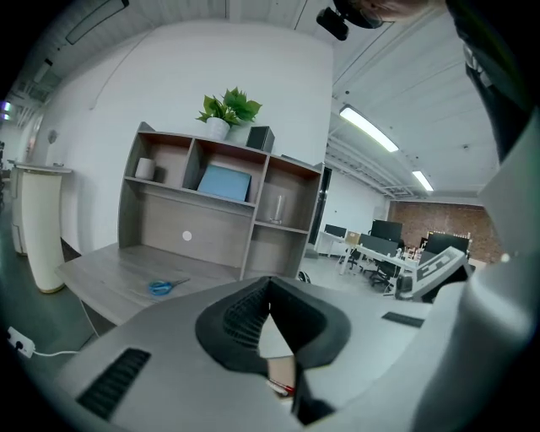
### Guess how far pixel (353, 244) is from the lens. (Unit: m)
That's 2.352 metres.

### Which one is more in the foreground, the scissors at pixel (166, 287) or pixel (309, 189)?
That would be the scissors at pixel (166, 287).

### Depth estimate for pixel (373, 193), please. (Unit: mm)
Estimated at 3930 millimetres.

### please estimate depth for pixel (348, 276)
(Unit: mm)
The camera is 2497 millimetres from pixel (348, 276).

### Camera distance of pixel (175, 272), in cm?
42.6 centimetres.

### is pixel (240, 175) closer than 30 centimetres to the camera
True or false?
False.

